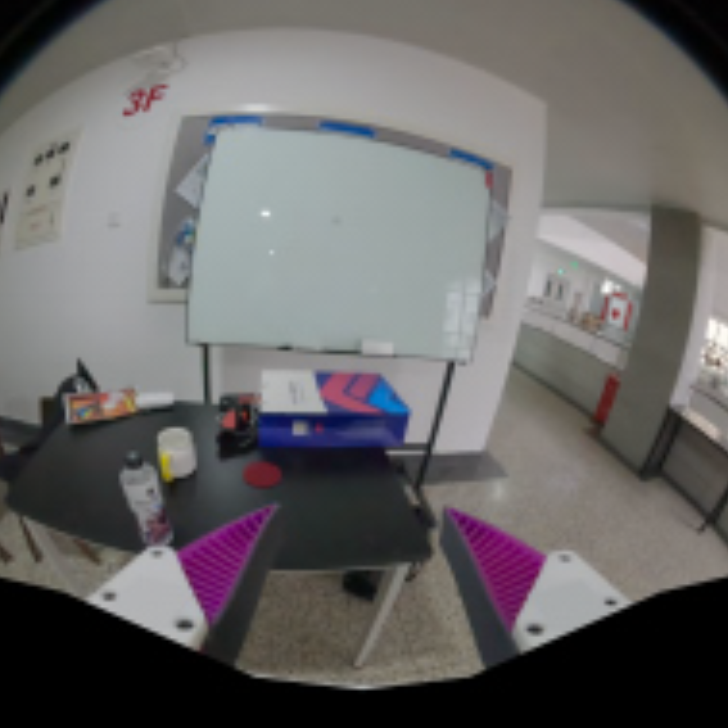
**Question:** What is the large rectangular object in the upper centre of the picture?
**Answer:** A whiteboard on a stand.

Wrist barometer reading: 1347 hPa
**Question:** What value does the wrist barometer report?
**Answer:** 1347 hPa.

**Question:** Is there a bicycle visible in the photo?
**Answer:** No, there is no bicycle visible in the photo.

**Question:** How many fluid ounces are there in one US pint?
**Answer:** There are 16 US fluid ounces in one US pint.

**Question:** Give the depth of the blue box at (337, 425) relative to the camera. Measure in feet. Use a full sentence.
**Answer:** The blue box at (337, 425) appears at a camera distance of 2.9 ft.

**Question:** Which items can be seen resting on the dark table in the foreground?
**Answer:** A bottle, a light-coloured cup, a red disc, a colourful box and several other items are on the table.

